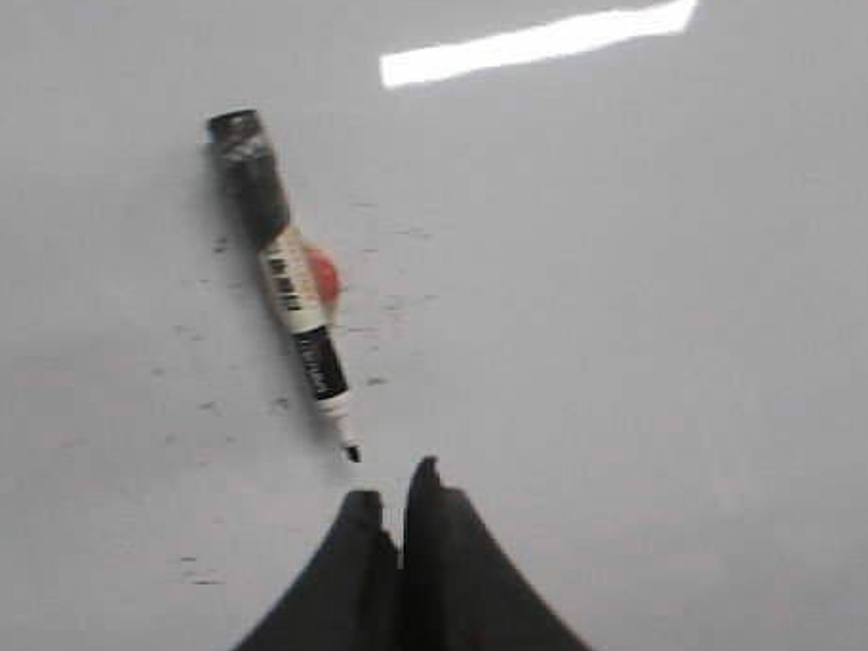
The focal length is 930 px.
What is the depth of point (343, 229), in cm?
36.8
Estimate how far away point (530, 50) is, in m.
0.36
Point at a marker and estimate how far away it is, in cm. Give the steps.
Position in the image: (246, 153)
Endpoints: (231, 113), (348, 458)
Size in pixels = √((348 − 231)² + (458 − 113)²) = 364 px
Physical size ≈ 13.7 cm
Depth = focal length × physical size / size in pixels = 930 × 13.7 / 364 = 35.0 cm
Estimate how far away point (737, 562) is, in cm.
41.3
